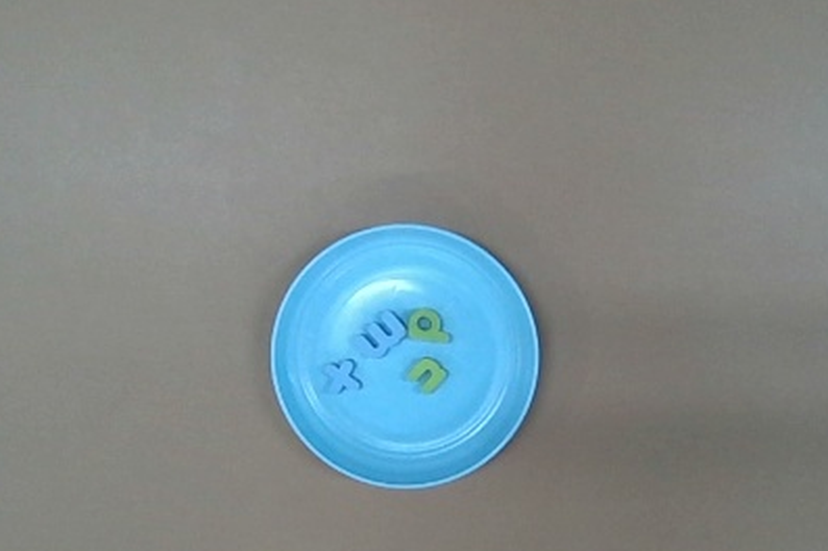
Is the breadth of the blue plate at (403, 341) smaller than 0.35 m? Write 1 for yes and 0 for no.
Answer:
1
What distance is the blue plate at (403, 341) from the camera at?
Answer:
62.1 cm
